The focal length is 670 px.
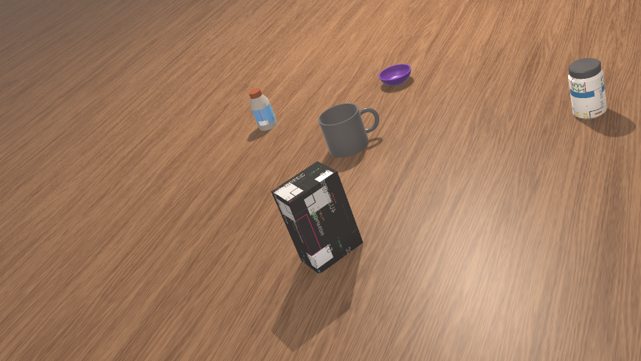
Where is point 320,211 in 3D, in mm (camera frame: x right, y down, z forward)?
(1, 51, 1093)

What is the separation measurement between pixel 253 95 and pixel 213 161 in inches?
7.33

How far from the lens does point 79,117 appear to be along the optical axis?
2.182 metres

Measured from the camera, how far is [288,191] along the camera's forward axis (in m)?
1.080

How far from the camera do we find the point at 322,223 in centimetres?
110.2

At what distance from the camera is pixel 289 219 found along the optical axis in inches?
43.33

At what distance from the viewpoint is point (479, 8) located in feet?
6.134

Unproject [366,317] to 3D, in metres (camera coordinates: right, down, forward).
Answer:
(0.070, 0.208, 1.013)

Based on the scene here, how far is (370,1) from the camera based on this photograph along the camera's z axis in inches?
86.95

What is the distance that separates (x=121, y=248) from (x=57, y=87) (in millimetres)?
1360

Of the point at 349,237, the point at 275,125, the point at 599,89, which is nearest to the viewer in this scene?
the point at 349,237

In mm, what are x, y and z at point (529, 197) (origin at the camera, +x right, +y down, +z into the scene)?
(352, 28, 1125)

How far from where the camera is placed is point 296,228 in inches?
43.06

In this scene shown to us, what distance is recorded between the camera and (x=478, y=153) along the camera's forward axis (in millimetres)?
1279

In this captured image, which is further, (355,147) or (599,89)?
(355,147)

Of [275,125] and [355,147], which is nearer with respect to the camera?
[355,147]

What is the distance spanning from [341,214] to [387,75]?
2.119ft

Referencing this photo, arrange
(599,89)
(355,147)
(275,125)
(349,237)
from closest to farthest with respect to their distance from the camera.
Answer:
(349,237) < (599,89) < (355,147) < (275,125)

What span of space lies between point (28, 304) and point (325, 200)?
2.242ft

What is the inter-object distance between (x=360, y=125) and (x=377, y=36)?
24.24 inches

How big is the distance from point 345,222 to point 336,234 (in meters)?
0.025

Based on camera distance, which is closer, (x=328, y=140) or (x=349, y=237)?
(x=349, y=237)

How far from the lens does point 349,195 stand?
51.27 inches
